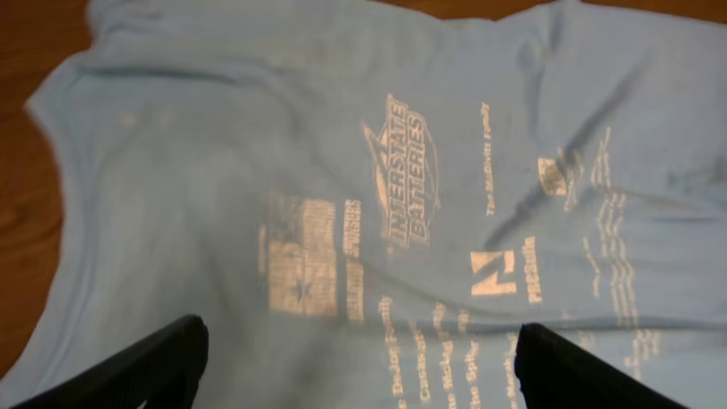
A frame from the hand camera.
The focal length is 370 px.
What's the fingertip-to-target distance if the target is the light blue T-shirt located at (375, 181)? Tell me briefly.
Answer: Close to 207 mm.
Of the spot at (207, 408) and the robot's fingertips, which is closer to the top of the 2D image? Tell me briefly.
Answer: The robot's fingertips are closer to the top edge than the spot at (207, 408).
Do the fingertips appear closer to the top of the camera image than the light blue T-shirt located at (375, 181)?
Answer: No.
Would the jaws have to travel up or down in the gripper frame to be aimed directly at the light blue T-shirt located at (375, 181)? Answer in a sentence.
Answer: Move down.
